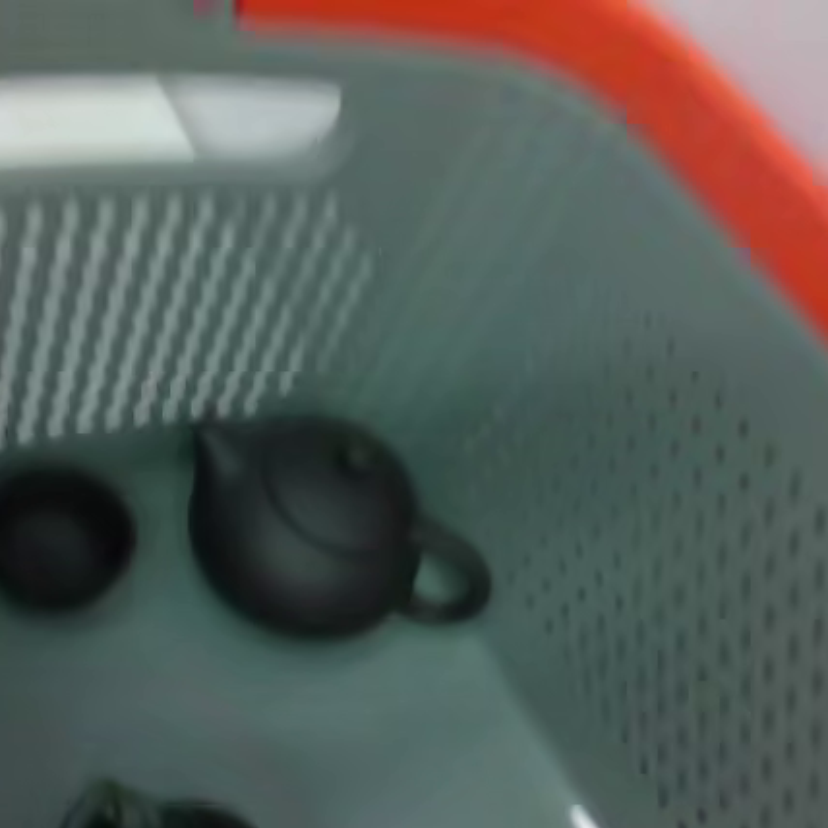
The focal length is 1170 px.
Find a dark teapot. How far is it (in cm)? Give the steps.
Location: (314, 536)
Edges: (190, 527), (442, 527)
Apparent size = 442 - 190 = 252 px
Actual size: about 8.5 cm
Depth = focal length * actual size / apparent size = 1170 * 8.5 / 252 = 39.5 cm
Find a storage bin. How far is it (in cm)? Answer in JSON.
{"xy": [585, 295], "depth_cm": 34.4}
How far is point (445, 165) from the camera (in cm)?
34.1
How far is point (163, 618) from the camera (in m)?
0.376
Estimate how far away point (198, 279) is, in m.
0.342
